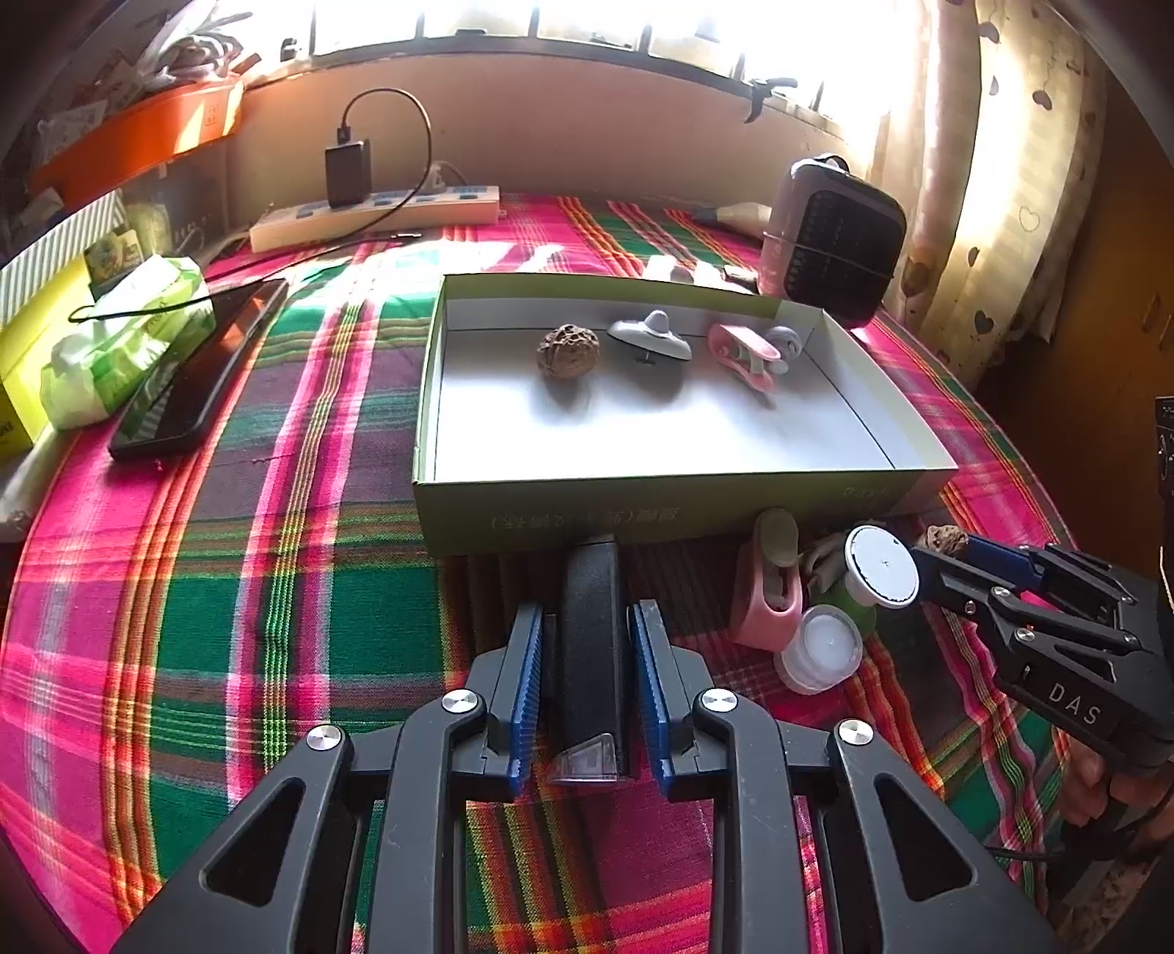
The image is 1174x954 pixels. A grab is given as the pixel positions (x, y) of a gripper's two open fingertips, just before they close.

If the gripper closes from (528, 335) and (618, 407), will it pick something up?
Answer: Yes

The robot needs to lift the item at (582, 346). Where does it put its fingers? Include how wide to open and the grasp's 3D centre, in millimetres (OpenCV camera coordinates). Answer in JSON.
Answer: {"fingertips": [[515, 363], [617, 376]], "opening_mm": 50, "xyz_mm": [-10, -62, 210]}

